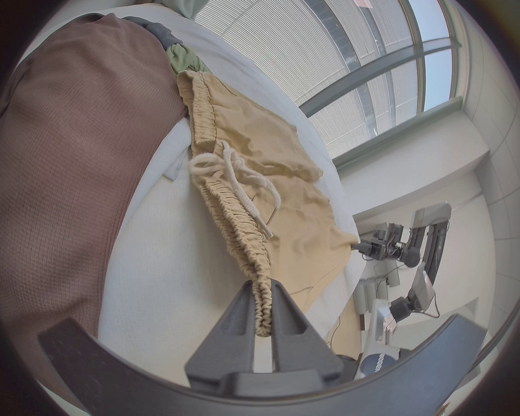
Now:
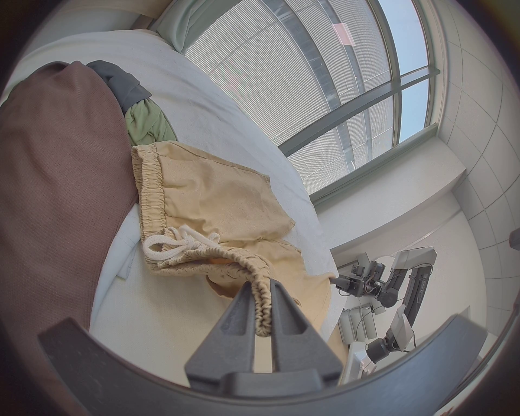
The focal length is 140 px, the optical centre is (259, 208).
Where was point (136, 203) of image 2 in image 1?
[186, 116]
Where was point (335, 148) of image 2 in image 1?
[356, 114]
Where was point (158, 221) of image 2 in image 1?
[209, 130]
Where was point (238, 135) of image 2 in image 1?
[262, 88]
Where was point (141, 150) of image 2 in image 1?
[190, 73]
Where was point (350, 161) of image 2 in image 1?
[372, 129]
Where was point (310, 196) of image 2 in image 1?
[332, 160]
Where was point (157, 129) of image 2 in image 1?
[197, 64]
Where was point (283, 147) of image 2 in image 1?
[303, 108]
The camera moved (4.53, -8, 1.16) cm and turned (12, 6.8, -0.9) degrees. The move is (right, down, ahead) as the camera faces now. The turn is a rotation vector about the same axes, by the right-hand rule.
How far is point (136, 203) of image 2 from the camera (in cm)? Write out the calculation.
In image 1: (186, 116)
Lens distortion: too large to triangulate
Depth ~ 14.1 cm
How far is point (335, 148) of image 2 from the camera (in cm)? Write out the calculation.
In image 1: (356, 114)
Lens distortion: too large to triangulate
Depth ~ 147.9 cm
